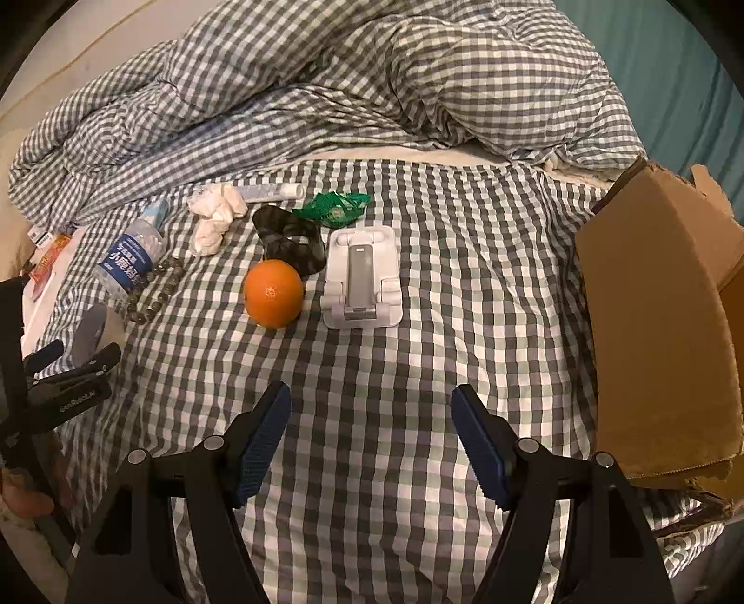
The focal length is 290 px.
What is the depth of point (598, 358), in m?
0.15
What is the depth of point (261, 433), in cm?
8.1
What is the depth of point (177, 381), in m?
0.20
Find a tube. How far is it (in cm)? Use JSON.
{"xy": [271, 191], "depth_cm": 30.7}
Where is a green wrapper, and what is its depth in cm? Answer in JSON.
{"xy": [334, 206], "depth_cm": 26.8}
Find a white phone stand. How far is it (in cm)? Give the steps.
Pixel: (362, 279)
Endpoints: (326, 280), (399, 275)
Apparent size = sqrt((399 - 326)^2 + (280 - 275)^2) = 73 px
Real size ≈ 6.4 cm
Distance = focal length * real size / apparent size = 290 * 6.4 / 73 = 25.4 cm
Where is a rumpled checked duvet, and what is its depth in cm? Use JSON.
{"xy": [326, 89], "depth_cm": 31.1}
